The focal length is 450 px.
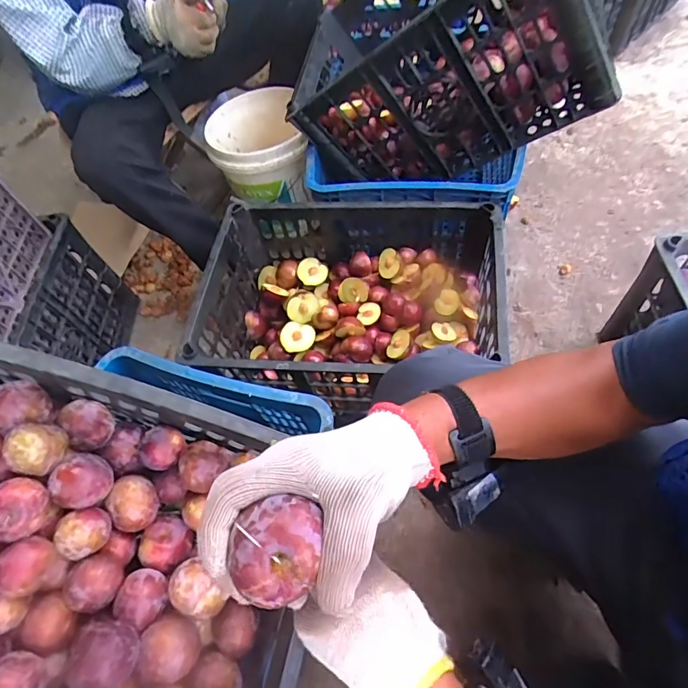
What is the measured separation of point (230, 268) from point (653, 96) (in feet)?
4.186

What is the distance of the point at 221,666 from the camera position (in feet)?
1.514

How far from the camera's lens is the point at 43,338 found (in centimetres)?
81.5

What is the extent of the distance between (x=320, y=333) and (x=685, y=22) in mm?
1577

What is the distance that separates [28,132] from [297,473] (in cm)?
193.4

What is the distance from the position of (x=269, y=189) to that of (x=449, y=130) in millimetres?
425

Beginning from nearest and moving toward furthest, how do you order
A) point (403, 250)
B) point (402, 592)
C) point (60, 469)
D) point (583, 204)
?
point (402, 592) < point (60, 469) < point (403, 250) < point (583, 204)

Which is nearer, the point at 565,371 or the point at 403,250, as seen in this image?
the point at 565,371

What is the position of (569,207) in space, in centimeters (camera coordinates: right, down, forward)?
(55.7, -33.7, 110.6)

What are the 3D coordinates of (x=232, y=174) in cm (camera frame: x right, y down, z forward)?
(-25.1, -38.2, 100.8)

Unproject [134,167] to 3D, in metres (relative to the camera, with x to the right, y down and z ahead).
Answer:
(-0.358, -0.302, 0.766)

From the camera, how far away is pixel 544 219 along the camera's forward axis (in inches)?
43.07

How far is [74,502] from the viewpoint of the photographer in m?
0.430

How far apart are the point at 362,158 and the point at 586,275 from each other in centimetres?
55.7

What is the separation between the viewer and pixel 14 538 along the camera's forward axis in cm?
39.9

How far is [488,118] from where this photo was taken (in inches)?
29.77

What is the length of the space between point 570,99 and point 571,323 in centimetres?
43.3

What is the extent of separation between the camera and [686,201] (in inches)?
41.61

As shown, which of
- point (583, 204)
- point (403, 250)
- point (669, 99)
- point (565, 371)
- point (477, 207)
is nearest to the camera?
point (565, 371)

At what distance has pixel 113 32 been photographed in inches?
33.46

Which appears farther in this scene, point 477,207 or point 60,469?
point 477,207

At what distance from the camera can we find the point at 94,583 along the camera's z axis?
43.2 cm
